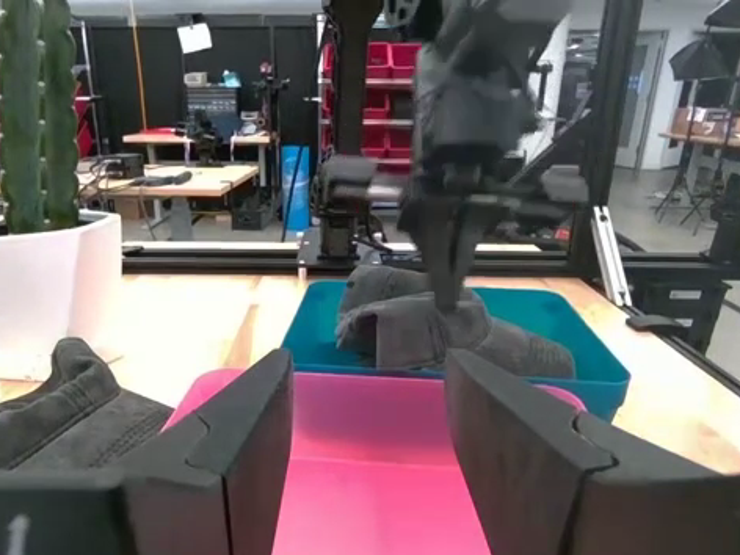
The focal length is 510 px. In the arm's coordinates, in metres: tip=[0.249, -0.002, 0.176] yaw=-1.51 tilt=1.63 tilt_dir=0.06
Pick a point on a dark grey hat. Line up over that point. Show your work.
Dark grey hat: at (424, 326)
Where the gripper would land: below the picture
Error right in the picture ≈ 0.063 m
Error up in the picture ≈ 0.247 m
Picture right, in the arm's axes = (cos(yaw), sin(yaw)) = (cos(-1.51), sin(-1.51)) = (0.061, -0.998)
Picture up, in the arm's axes = (-sin(yaw), cos(yaw)) = (0.998, 0.061)
Move = error right · picture right + error up · picture up = 0.063 · (0.061, -0.998) + 0.247 · (0.998, 0.061) = (0.250, -0.048) m
New position = tip + move = (0.249, -0.002) + (0.250, -0.048) = (0.499, -0.050) m
Distance to move = √(0.250² + (-0.048)²) = 0.255 m
Lined up before the move (within 0.02 m)? 0.255 ≥ 0.02, so no
